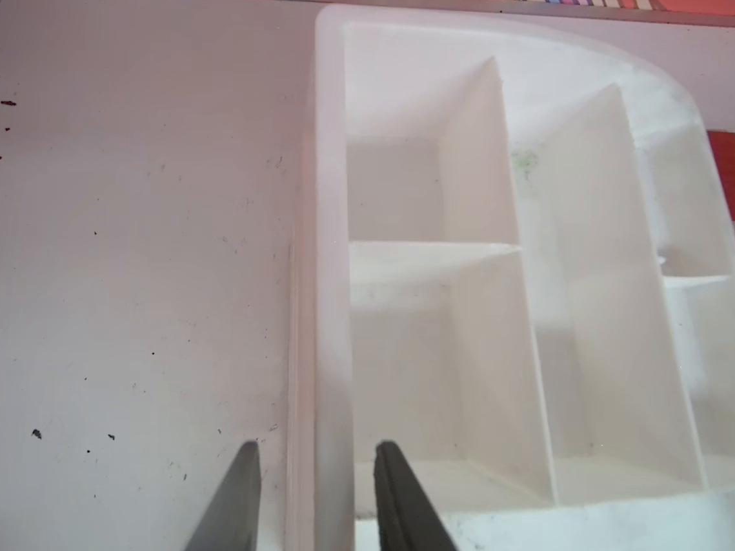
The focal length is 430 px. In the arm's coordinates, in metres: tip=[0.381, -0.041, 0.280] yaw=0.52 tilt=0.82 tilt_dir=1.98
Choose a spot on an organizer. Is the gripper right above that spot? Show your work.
Organizer: pixel (329, 179)
Spot straight below the gripper: (318, 469)
Error right in the image: about 0.003 m
Error up in the image: about 0.066 m
Image right, in the arm's axes = (cos(yaw), sin(yaw)) = (cos(0.52), sin(0.52)) = (0.868, 0.497)
Image up, in the arm's axes = (-sin(yaw), cos(yaw)) = (-0.497, 0.868)
Move = error right * image right + error up * image up = 0.003 * (0.868, 0.497) + 0.066 * (-0.497, 0.868) = (-0.030, 0.059) m
New position = tip + move = (0.381, -0.041) + (-0.030, 0.059) = (0.351, 0.018) m
Distance to move = sqrt((-0.030)^2 + 0.059^2) = 0.066 m
Lined up (within 0.02 m)? 0.066 >= 0.02, so no
